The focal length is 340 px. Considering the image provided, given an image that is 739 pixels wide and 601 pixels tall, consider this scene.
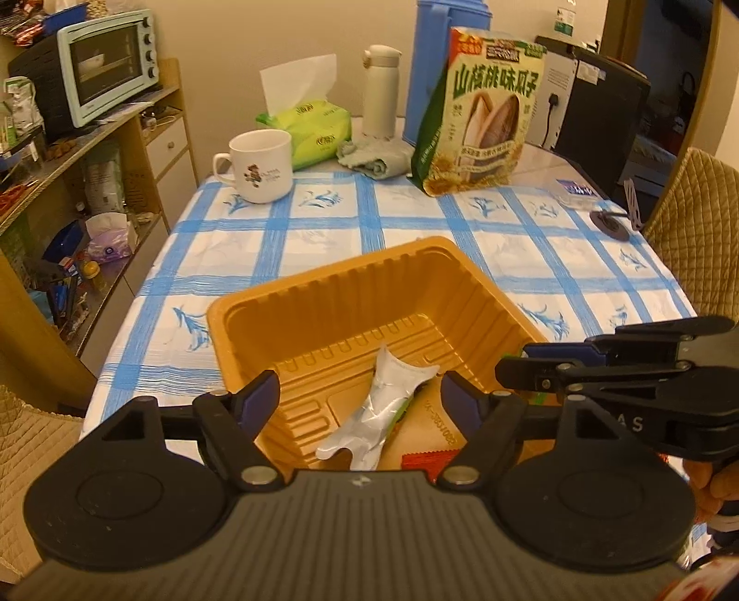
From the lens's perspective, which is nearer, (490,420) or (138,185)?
(490,420)

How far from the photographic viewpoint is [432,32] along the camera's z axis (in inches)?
15.65

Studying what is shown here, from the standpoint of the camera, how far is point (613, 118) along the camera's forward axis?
70.6 centimetres

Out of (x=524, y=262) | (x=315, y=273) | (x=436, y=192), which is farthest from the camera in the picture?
(x=436, y=192)

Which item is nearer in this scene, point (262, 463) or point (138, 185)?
point (262, 463)

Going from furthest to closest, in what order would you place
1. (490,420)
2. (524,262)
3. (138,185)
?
(138,185) → (524,262) → (490,420)

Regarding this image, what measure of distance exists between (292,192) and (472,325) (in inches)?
12.59

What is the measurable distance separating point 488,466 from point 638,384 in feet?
0.313

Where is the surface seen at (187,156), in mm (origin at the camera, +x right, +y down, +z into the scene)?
(-643, -504, 1097)

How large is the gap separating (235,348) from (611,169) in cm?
114.2

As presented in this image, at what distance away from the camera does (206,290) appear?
0.331m

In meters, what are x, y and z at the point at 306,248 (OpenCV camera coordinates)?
(-0.060, -0.050, 0.384)

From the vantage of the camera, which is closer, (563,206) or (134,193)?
(563,206)

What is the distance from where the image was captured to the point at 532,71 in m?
0.373

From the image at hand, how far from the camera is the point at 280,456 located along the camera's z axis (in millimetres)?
180

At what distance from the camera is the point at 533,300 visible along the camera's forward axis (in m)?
0.344

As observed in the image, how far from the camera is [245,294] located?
0.789 feet

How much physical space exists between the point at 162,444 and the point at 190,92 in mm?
1295

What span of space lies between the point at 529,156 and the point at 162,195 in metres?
1.057

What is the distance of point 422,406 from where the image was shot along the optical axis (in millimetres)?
256

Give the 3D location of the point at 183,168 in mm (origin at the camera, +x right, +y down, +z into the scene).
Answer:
(-642, -447, 1077)

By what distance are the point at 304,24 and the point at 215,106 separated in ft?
1.393

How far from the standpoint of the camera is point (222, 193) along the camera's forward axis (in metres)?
0.465
